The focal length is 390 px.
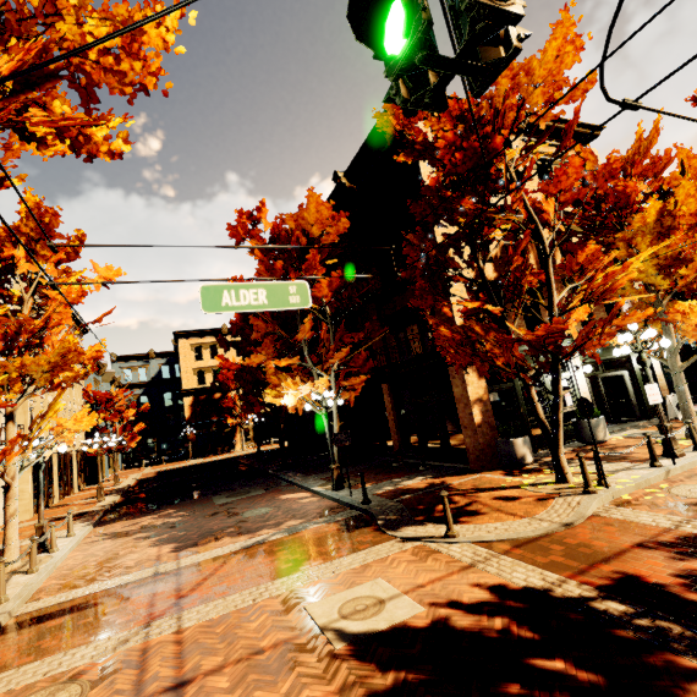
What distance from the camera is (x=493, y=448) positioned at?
13191 mm

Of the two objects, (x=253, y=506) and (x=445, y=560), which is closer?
(x=445, y=560)

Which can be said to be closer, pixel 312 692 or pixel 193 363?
pixel 312 692

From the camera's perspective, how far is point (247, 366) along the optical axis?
22117 millimetres

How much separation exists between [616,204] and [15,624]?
1871cm

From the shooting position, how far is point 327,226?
48.8ft

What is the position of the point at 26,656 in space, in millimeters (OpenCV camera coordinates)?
(-4928, 4684, 5986)

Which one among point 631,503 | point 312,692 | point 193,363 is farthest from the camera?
point 193,363

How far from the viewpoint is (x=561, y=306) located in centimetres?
1069

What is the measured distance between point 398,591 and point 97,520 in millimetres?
15053

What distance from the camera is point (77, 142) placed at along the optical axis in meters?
6.79

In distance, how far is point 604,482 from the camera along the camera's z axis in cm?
897

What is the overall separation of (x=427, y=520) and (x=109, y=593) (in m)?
6.88

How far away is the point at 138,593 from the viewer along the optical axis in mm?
7723

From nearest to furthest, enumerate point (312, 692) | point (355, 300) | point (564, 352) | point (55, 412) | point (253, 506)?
point (312, 692)
point (564, 352)
point (55, 412)
point (253, 506)
point (355, 300)

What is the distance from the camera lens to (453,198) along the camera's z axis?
412 inches

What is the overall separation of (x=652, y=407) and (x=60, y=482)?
3314 centimetres

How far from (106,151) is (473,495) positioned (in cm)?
1120

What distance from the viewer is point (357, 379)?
13055 millimetres

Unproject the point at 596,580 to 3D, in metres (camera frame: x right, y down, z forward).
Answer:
(3.37, 3.15, 5.56)

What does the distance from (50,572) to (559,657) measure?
458 inches

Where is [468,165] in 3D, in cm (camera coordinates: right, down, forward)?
(273, -418, 887)

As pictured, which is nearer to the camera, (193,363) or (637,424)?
(637,424)
